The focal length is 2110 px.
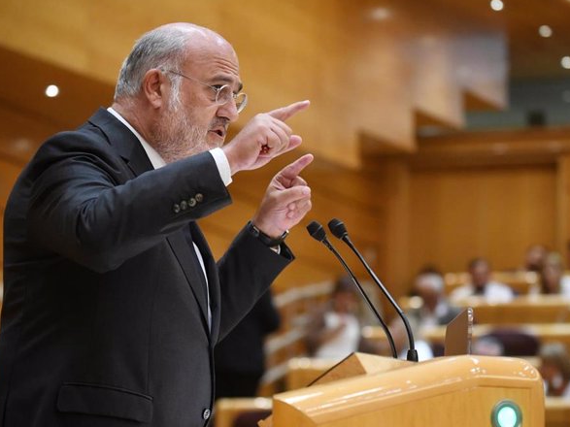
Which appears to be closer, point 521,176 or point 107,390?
point 107,390

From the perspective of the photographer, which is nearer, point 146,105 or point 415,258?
point 146,105

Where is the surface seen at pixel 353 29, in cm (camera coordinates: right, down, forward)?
(32, -87, 994)

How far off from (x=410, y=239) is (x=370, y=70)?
7.15 meters

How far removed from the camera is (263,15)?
7.79 m

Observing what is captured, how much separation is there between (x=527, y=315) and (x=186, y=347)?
938 centimetres

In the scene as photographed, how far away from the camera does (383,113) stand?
1222 centimetres

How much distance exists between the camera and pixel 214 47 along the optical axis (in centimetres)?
303

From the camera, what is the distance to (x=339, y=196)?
1483 centimetres

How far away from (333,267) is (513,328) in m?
3.54

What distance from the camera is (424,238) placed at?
59.6 ft

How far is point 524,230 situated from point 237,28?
10754 mm

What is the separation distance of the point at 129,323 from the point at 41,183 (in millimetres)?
203

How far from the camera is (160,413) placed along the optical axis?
2.61 metres

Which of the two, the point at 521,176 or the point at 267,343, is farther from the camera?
the point at 521,176

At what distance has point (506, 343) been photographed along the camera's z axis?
1002cm

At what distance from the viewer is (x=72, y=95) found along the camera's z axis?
18.9 feet

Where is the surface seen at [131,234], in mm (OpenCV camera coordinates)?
(-175, 24, 2409)

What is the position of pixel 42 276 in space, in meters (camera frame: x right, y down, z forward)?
(-0.30, 0.08, 2.64)

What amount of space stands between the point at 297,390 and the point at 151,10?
4158mm

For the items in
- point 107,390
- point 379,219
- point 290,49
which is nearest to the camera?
point 107,390

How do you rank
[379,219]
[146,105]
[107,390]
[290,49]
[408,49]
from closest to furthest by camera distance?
[107,390] → [146,105] → [290,49] → [408,49] → [379,219]

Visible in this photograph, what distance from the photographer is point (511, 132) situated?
58.2ft
